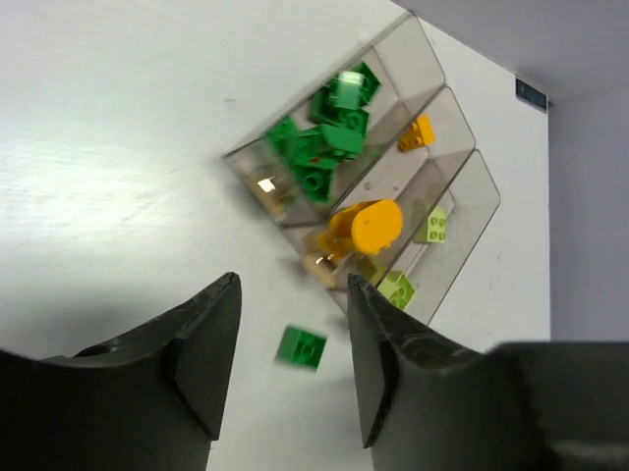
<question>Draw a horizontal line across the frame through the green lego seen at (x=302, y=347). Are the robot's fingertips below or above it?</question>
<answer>above</answer>
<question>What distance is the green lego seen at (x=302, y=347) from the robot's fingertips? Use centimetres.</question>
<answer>20.0 cm</answer>
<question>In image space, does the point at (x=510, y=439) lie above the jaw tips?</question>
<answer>no</answer>
